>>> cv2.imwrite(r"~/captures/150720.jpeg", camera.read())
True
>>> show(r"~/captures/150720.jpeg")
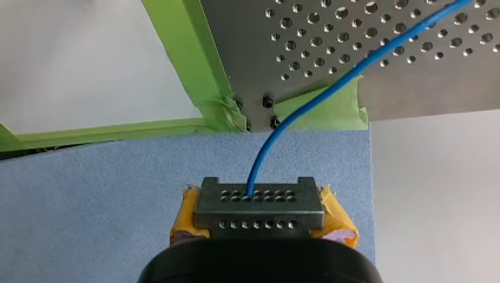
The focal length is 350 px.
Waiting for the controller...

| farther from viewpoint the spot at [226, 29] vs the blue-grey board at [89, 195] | the blue-grey board at [89, 195] |
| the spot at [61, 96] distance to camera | 36 centimeters |
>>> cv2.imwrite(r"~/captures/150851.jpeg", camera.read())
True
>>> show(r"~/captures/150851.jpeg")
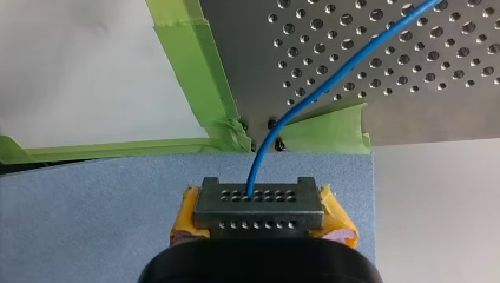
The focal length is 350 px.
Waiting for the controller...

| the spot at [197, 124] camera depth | 36 centimeters |
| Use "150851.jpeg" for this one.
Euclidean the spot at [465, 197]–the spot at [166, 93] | 38 centimeters |
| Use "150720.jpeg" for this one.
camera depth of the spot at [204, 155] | 43 centimeters |
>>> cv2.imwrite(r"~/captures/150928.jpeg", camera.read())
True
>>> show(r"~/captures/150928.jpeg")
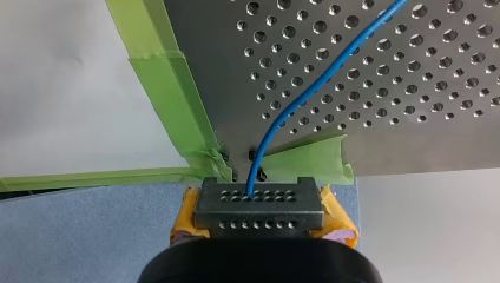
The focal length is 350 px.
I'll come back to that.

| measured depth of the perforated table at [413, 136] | 29 centimeters |
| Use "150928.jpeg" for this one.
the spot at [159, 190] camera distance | 41 centimeters |
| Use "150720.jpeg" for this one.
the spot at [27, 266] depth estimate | 57 centimeters |
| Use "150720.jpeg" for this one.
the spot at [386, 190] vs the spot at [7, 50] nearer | the spot at [7, 50] |
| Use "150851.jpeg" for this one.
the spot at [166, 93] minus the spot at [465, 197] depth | -12 centimeters |
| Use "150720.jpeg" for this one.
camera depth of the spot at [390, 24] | 26 centimeters |
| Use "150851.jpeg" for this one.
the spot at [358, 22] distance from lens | 25 centimeters |
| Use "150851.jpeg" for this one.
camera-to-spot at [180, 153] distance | 41 centimeters |
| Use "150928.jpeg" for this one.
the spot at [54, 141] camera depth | 36 centimeters |
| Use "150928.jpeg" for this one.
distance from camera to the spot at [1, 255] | 48 centimeters |
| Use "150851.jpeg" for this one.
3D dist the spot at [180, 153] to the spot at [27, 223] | 26 centimeters |
